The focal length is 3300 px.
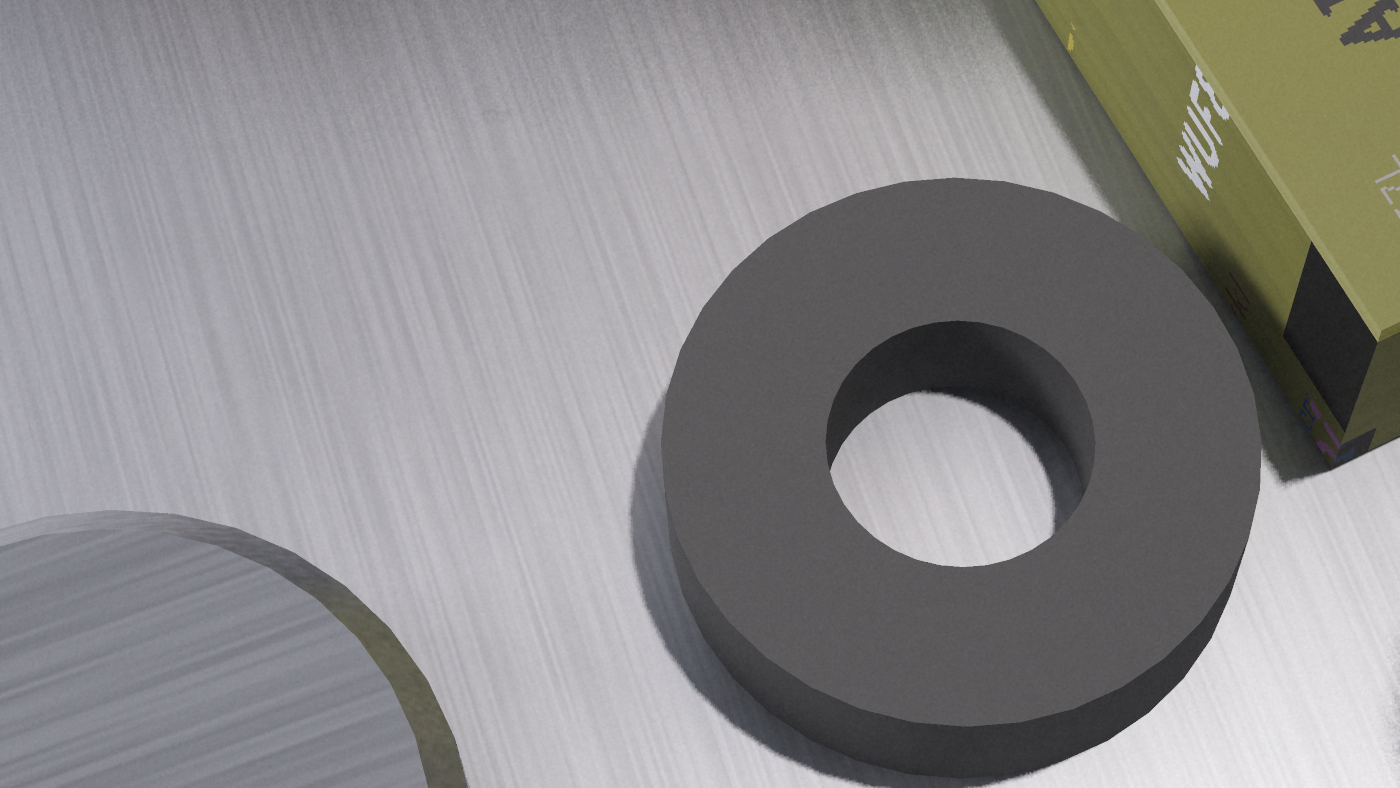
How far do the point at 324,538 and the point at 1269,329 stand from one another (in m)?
0.120

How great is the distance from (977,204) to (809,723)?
0.067 meters

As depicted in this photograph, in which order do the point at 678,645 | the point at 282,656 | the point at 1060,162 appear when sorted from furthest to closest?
1. the point at 1060,162
2. the point at 678,645
3. the point at 282,656

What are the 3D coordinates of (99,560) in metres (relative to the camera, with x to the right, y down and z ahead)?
(-0.068, 0.019, 0.371)

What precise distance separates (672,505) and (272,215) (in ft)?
0.246

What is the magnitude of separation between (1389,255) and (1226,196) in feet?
0.092

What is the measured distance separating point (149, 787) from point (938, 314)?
110mm

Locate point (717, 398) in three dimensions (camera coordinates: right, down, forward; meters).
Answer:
(0.002, 0.001, 0.395)

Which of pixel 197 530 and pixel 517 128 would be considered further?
pixel 517 128

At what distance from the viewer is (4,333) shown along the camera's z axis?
16.64 inches

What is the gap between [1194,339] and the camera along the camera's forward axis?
39.6 cm

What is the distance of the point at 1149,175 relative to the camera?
42.5 centimetres

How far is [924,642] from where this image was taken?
381 mm

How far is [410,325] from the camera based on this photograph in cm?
42.1

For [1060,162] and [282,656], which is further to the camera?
[1060,162]

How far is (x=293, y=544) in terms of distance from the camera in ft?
1.343

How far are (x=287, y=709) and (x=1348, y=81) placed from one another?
0.472ft

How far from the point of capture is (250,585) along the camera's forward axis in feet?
1.212

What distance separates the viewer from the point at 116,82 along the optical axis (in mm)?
438

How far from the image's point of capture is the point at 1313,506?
0.407 metres

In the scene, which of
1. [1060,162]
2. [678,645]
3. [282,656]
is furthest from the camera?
[1060,162]

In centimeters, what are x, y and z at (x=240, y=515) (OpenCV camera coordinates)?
(-5.7, 1.5, 41.1)

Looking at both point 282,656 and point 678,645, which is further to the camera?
point 678,645
